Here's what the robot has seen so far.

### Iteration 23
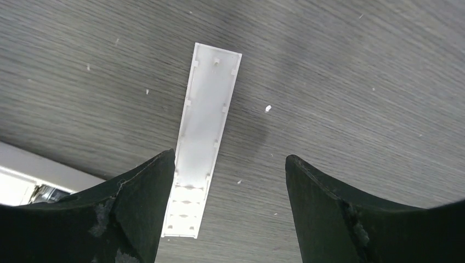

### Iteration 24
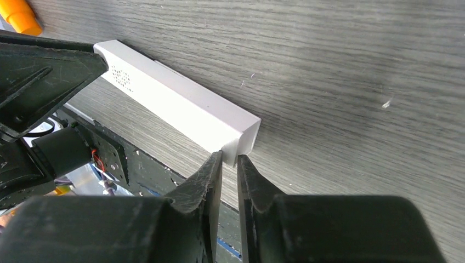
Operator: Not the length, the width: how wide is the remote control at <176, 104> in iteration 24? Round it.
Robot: Around 3 centimetres, I'd say.
